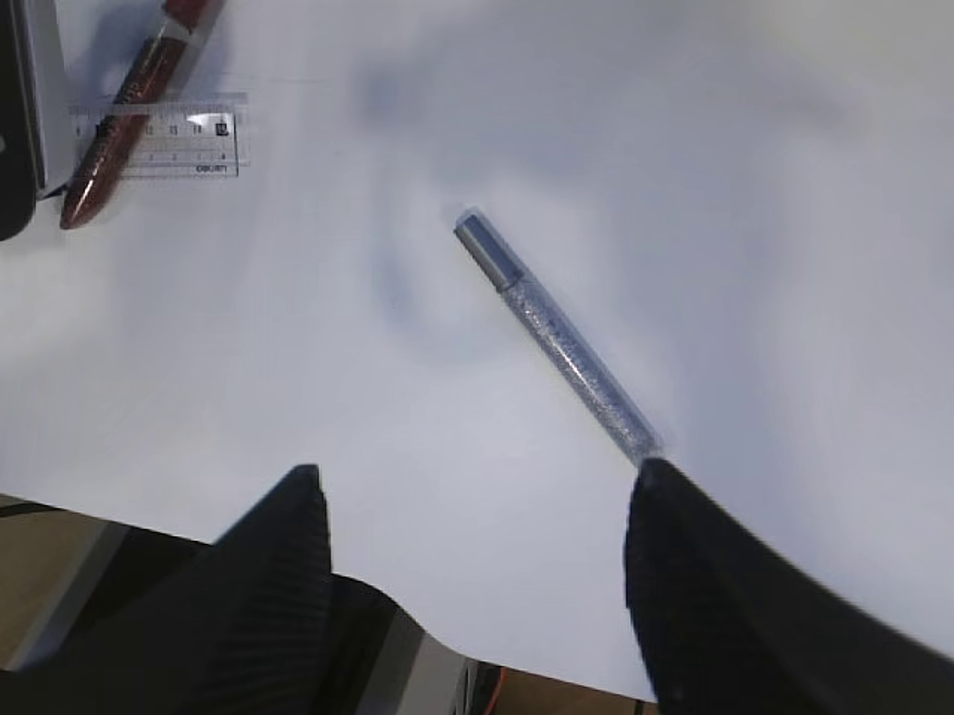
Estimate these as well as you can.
Can you tell how far the silver glue pen at (x=559, y=335) is from the camera (cm)? Roughly is fine.
30 centimeters
Q: lateral offset of the silver glue pen at (x=559, y=335) from the end effector's fingertips. Use cm. Roughly is fine.
4 centimeters right
